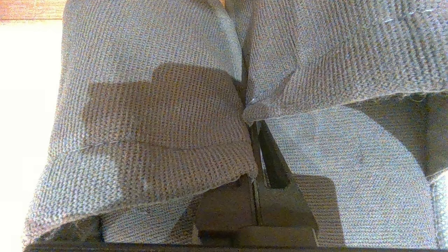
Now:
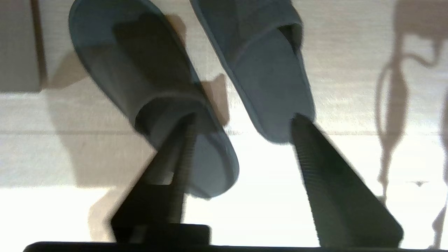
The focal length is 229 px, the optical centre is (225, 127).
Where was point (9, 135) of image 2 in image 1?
out of view
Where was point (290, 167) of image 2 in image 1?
out of view
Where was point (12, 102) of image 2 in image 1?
out of view
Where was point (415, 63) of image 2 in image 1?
out of view
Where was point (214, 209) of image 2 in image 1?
out of view
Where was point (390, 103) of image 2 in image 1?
out of view
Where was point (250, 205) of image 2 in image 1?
out of view
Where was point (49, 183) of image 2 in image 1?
out of view
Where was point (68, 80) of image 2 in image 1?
out of view
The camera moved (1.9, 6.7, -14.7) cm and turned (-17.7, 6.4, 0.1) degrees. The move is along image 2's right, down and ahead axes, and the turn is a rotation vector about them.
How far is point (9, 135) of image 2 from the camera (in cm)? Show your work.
Same point in image 1: out of view, so can't triangulate
Depth by eye ~ 28.2 cm
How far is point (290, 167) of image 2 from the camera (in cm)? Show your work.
Same point in image 1: out of view, so can't triangulate
Depth by eye ~ 31.7 cm
